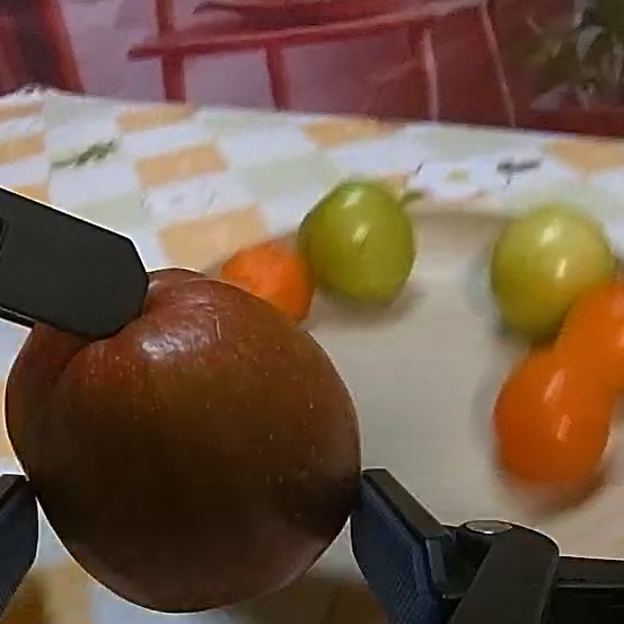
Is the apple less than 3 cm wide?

no

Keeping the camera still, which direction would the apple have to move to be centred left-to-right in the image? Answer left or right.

right

